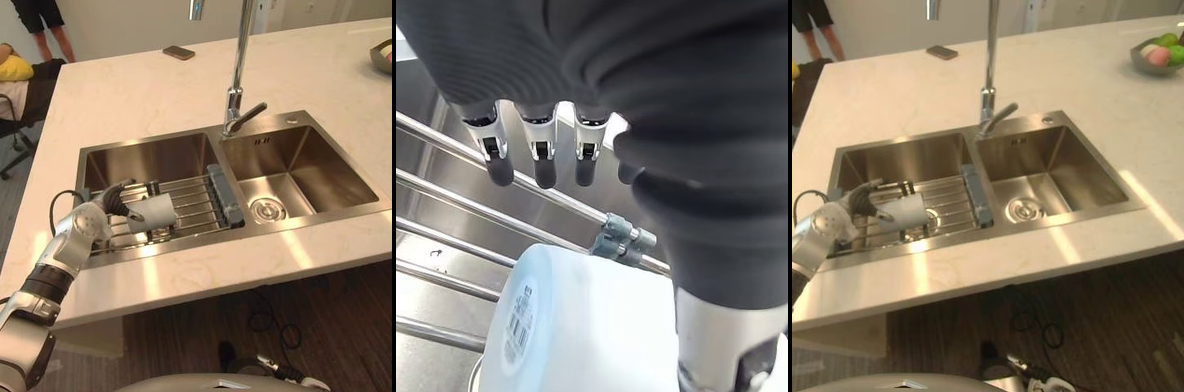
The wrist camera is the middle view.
In terms of distance to the camera, which is greater: the point at (411, 14) or the point at (479, 87)?
[1] the point at (479, 87)
[2] the point at (411, 14)

[1]

In terms of distance to the camera, which is greater: the point at (707, 231) or the cup seen at (591, 346)?
[1] the point at (707, 231)
[2] the cup seen at (591, 346)

[2]

In terms of distance to the camera, which is greater: the point at (498, 123) or the point at (550, 133)?
[1] the point at (550, 133)
[2] the point at (498, 123)

[1]

what's the real distance the point at (550, 133) to the cup seen at (591, 346)
[1] 6cm
[2] 22cm
[3] 12cm
[4] 3cm

[3]

distance camera the point at (588, 89)
[1] 7cm
[2] 1cm
[3] 4cm
[4] 2cm

[1]

How far is the point at (411, 14) to the point at (588, 89)?
[1] 2cm
[2] 16cm
[3] 8cm
[4] 4cm

[4]

